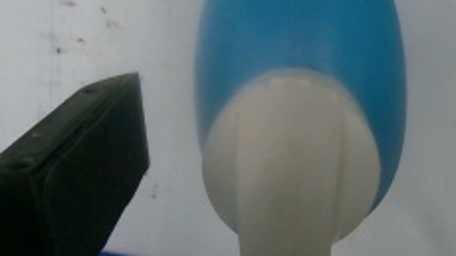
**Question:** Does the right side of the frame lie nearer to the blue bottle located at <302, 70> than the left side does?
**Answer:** yes

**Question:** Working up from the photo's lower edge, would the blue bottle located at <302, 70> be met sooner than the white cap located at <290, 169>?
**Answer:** no

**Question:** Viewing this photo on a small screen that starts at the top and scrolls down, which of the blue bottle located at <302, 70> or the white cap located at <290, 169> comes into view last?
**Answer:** the white cap

